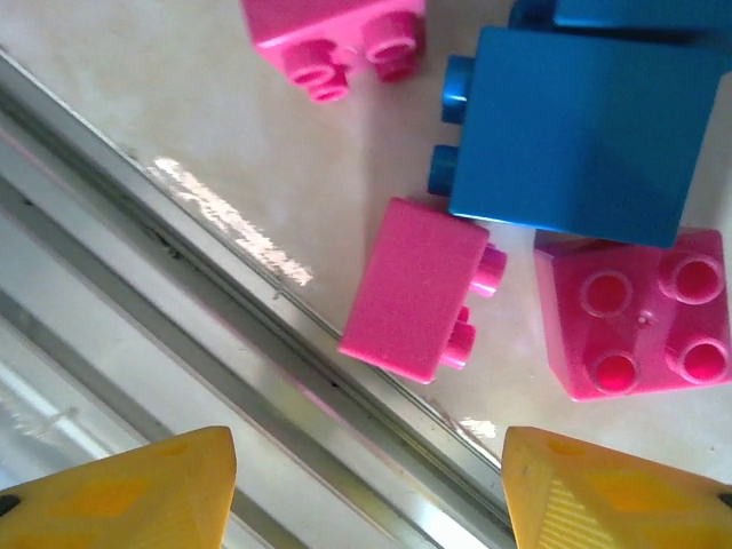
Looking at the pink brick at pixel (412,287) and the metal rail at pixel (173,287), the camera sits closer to the pink brick.
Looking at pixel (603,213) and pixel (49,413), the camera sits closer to pixel (603,213).
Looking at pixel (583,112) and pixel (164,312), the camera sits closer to pixel (583,112).
